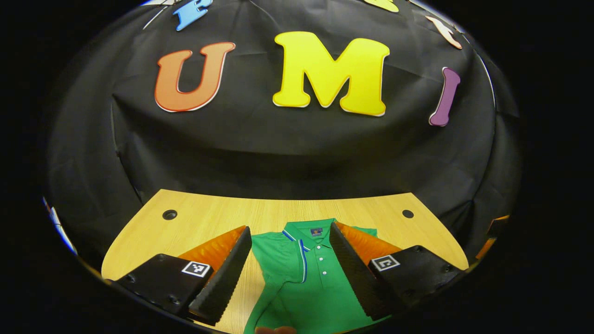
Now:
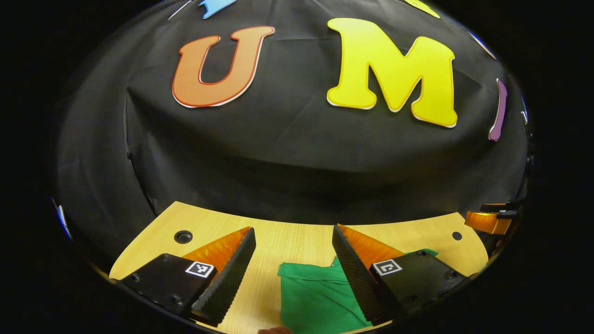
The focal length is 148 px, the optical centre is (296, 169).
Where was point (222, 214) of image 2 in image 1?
[200, 195]
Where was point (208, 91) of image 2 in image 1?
[184, 98]
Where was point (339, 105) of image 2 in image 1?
[282, 105]
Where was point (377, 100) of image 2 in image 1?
[311, 99]
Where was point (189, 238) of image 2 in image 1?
[174, 216]
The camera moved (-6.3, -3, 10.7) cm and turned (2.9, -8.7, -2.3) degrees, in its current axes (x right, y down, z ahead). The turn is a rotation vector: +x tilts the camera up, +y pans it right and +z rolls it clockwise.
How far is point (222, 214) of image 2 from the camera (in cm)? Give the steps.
Same point in image 1: (200, 195)
Lens distortion: too large to triangulate
Depth by eye: about 37.6 cm
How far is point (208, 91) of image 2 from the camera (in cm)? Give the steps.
Same point in image 1: (184, 98)
Lens distortion: too large to triangulate
Depth by eye: about 25.3 cm
